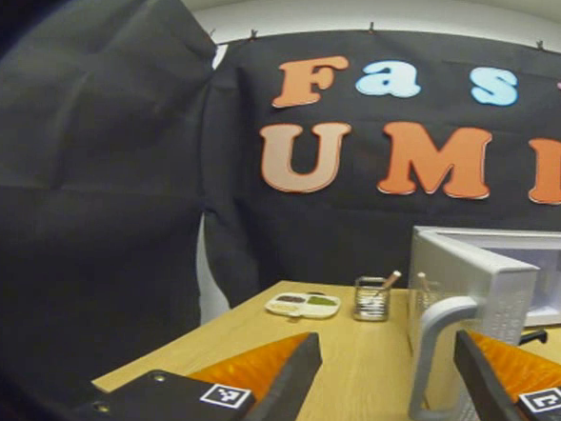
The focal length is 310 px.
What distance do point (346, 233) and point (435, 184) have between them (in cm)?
35.3

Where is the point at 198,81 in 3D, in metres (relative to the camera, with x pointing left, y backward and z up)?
(0.414, -1.241, 0.637)

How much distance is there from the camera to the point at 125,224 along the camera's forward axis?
34.60 inches

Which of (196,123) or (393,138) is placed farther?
(196,123)

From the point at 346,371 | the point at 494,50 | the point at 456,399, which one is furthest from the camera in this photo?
the point at 494,50

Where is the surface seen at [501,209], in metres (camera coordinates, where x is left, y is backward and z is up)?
(-0.714, -0.805, 0.009)

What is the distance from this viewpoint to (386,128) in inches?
37.31

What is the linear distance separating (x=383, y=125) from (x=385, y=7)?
107.3 cm

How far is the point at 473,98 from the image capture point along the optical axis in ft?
2.817

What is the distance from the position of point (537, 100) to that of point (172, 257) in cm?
152.3

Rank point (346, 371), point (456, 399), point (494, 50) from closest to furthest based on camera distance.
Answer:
point (456, 399), point (346, 371), point (494, 50)

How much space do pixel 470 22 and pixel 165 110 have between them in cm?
165.0

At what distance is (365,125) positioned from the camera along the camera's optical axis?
0.987 metres

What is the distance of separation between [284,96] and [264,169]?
33.7cm

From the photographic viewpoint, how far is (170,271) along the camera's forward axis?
3.530ft

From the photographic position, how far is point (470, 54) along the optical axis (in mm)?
881

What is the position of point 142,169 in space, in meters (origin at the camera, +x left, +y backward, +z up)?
(0.482, -0.959, 0.153)

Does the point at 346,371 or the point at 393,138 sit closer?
the point at 346,371

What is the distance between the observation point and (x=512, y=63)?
816mm

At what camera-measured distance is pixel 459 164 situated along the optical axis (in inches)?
33.72

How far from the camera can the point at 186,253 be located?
1161 millimetres

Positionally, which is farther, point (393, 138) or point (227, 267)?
point (227, 267)

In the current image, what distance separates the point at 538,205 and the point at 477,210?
0.786ft
